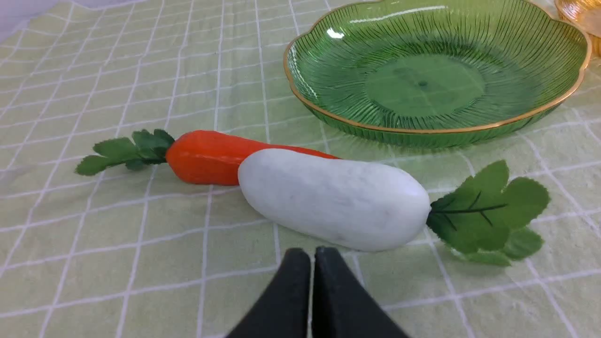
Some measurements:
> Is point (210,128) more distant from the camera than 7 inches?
Yep.
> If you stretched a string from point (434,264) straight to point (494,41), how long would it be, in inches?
About 9.6 inches.
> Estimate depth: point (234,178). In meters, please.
About 0.300 meters.
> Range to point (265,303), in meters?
About 0.087 meters.
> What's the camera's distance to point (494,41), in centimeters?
About 39.6 centimeters.
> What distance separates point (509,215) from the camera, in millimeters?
About 219 millimeters.
